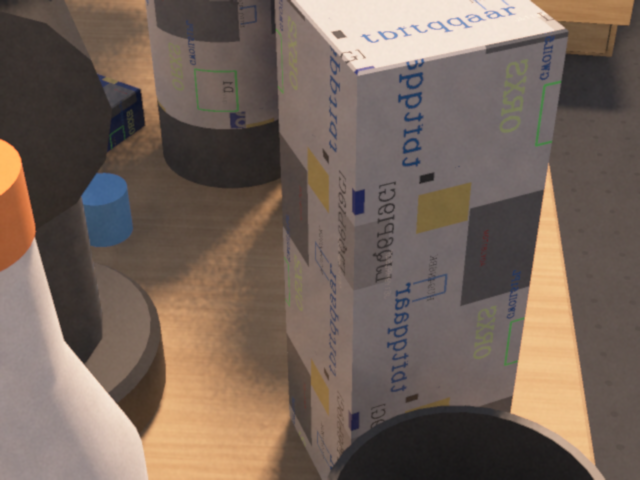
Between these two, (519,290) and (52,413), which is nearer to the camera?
(52,413)

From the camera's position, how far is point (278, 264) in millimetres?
555

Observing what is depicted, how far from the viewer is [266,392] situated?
483 mm

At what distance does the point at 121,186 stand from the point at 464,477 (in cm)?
27.8

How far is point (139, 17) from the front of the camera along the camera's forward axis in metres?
0.78

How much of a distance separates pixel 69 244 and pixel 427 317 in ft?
0.48

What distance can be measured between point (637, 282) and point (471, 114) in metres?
1.22

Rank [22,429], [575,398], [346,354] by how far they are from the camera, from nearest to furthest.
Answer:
1. [22,429]
2. [346,354]
3. [575,398]

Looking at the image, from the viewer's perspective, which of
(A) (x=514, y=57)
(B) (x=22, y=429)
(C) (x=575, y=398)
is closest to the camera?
(B) (x=22, y=429)

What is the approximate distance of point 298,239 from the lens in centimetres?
38.9

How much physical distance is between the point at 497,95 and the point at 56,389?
0.515 ft

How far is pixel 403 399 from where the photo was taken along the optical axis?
386 mm

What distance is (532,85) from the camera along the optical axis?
0.32 meters

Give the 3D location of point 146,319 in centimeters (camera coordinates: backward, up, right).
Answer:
(-47.0, -3.5, -7.7)

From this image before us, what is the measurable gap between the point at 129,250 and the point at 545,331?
0.721ft

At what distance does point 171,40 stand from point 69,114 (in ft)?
0.71

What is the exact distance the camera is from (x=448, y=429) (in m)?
0.34

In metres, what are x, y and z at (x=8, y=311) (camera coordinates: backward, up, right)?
(-0.223, -0.015, -0.065)

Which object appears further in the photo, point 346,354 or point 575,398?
point 575,398

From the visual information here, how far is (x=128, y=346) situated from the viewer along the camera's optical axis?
1.499 feet

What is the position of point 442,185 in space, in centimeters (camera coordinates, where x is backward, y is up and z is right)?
(-33.2, 1.7, 3.8)

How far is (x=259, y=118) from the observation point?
58.4 centimetres

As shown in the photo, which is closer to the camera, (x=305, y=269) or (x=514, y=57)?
(x=514, y=57)
